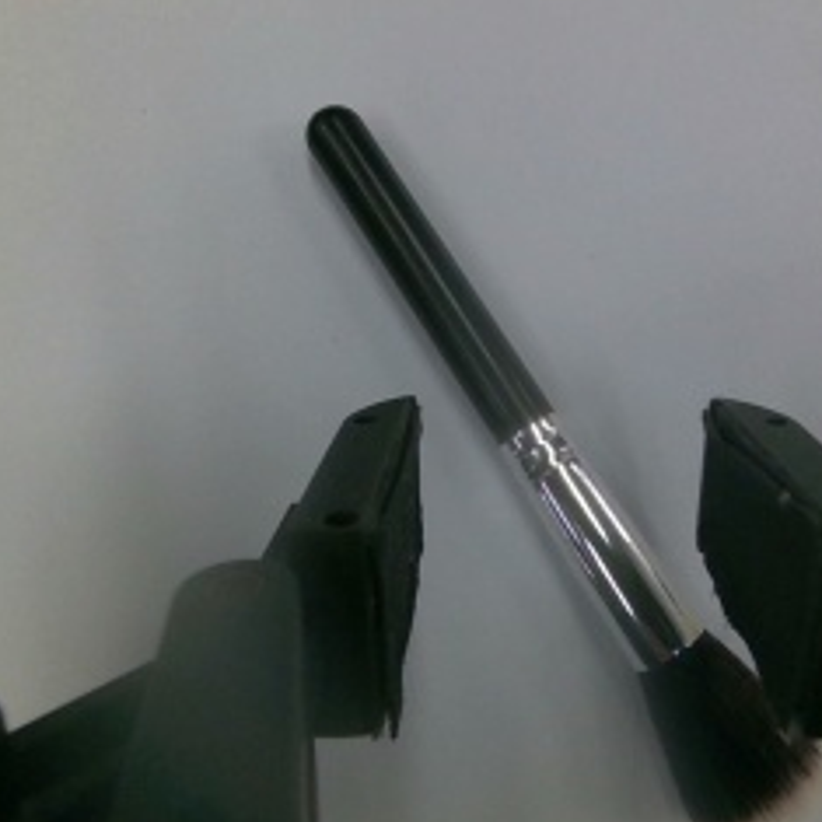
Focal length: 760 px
Question: If the robot shifts sideways to the camera's left, does it go away from or toward the silver ferrule?
a) away from b) toward
Answer: a)

Question: In standard image coordinates, is the x value of the silver ferrule greater than half the image width?
a) no b) yes
Answer: b)

